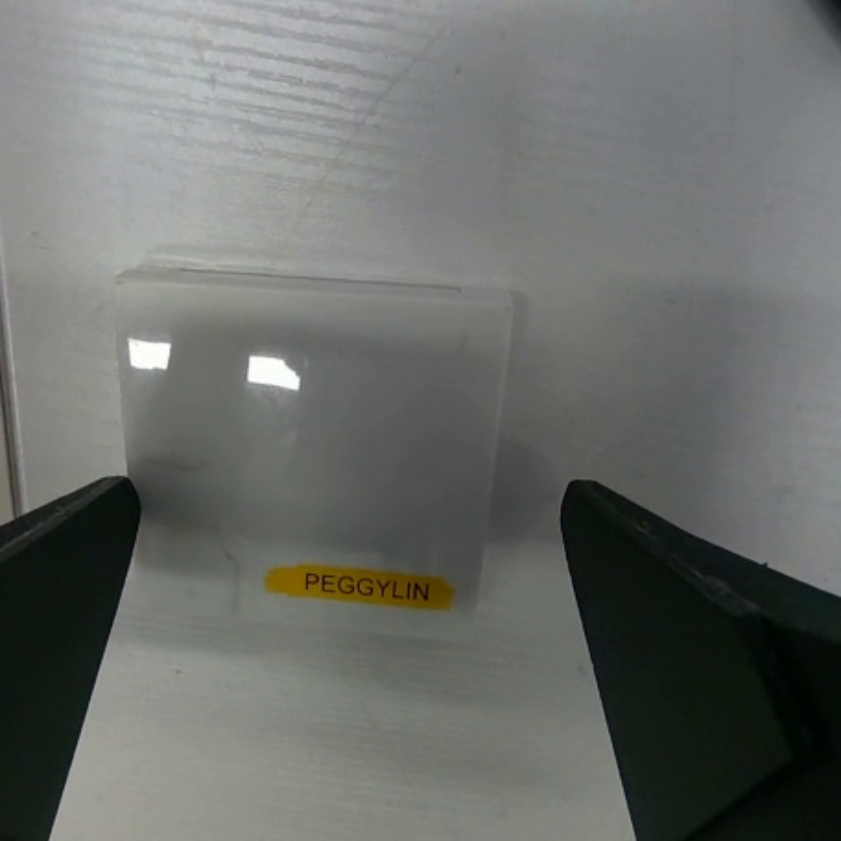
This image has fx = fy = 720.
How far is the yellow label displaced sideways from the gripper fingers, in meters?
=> right: 0.001
